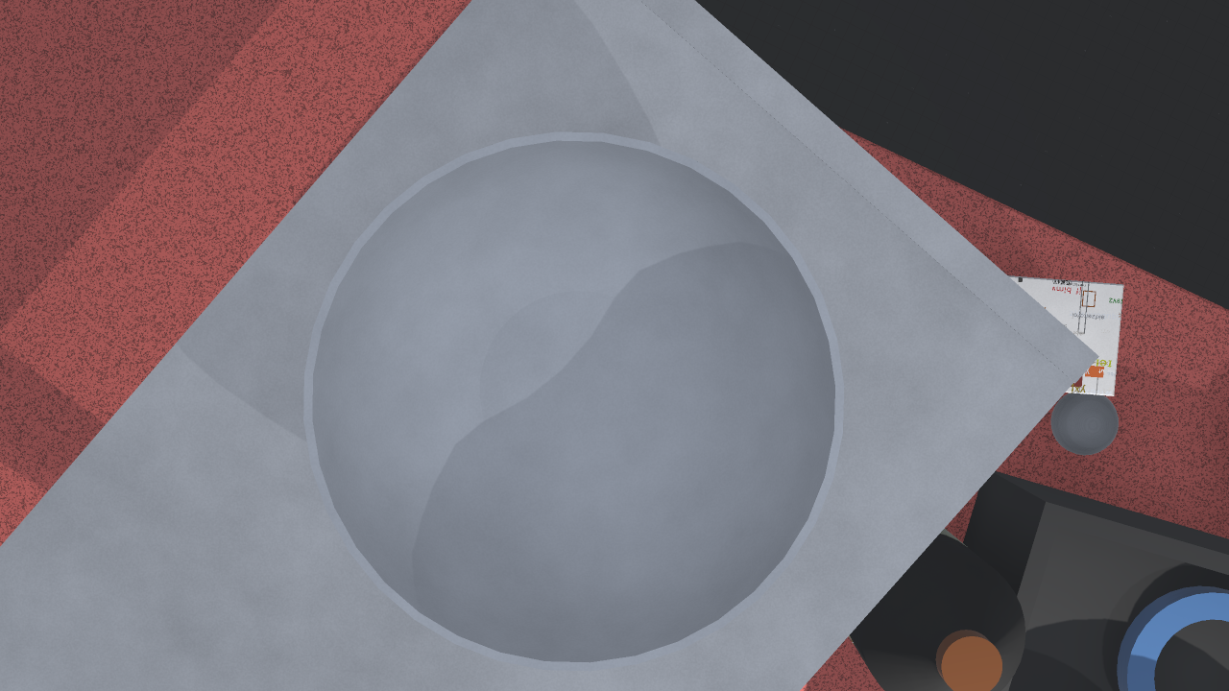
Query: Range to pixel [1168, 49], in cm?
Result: 193.6 cm
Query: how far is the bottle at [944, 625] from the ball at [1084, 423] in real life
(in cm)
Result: 28.6 cm
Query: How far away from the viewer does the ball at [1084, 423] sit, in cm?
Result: 113.8 cm
